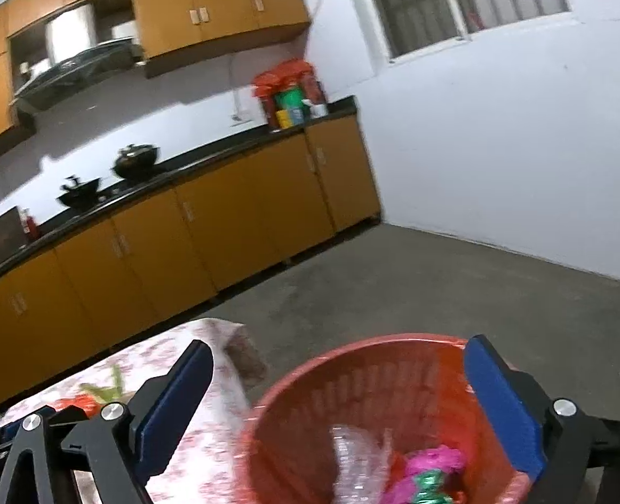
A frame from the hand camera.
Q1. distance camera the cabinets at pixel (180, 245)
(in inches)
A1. 65.7 in

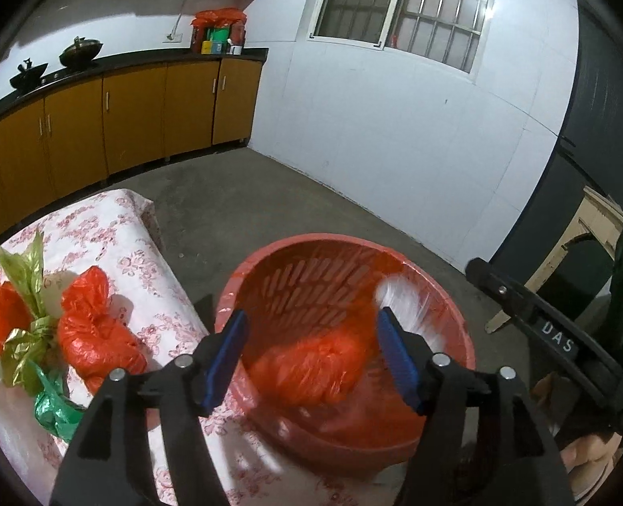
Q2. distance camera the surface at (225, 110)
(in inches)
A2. 59.1 in

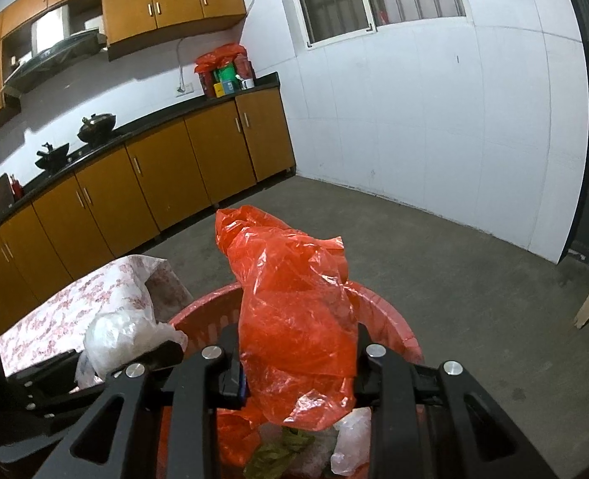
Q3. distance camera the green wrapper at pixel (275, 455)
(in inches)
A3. 8.2 in

